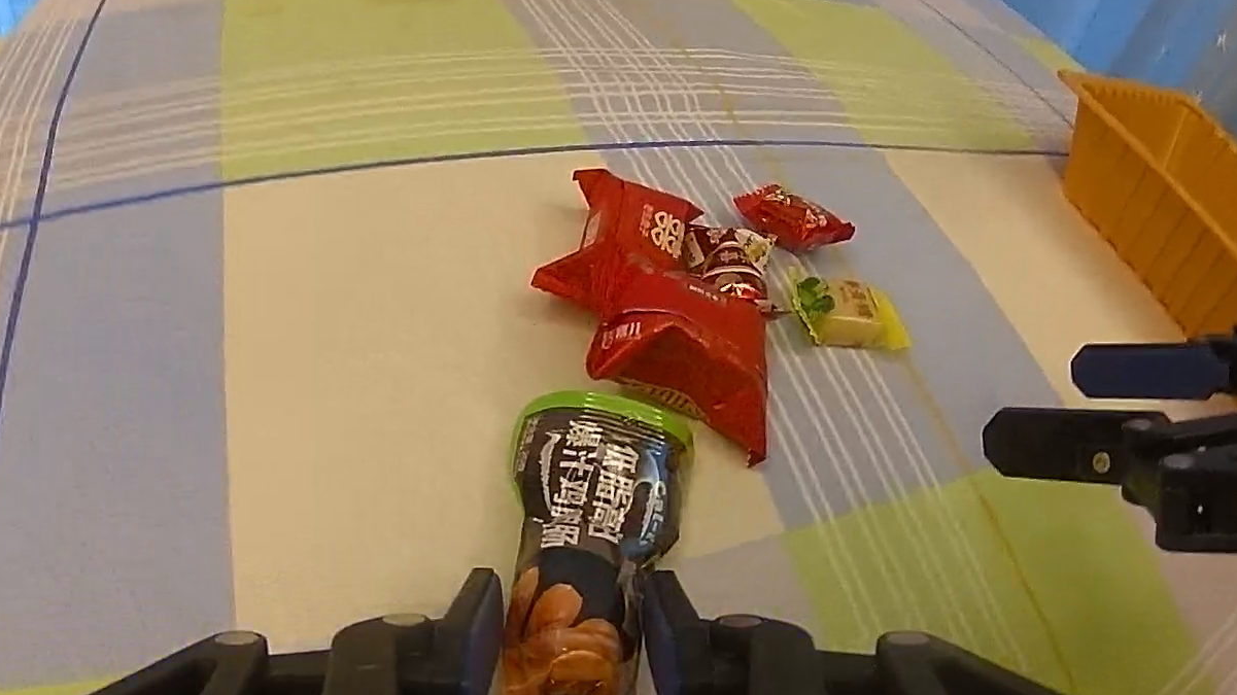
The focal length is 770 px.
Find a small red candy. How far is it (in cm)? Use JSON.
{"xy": [785, 215], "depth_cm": 27.0}
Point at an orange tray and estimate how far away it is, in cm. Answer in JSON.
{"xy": [1186, 206], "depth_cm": 27.7}
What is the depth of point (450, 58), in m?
0.323
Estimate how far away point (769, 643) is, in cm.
9.5
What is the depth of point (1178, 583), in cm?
21.4
